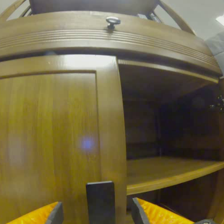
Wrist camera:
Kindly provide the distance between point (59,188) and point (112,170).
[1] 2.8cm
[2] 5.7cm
[1]
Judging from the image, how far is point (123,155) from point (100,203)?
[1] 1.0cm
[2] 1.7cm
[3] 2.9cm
[3]
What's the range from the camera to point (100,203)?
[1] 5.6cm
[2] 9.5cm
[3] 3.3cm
[1]
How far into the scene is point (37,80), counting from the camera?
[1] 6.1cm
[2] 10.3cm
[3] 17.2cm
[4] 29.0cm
[1]
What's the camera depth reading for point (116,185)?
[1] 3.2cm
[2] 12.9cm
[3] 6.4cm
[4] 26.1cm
[3]
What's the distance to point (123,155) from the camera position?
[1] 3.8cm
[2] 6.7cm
[2]
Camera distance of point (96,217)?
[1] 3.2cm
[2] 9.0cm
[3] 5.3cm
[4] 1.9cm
[3]
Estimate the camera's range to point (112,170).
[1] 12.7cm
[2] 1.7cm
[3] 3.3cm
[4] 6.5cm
[4]
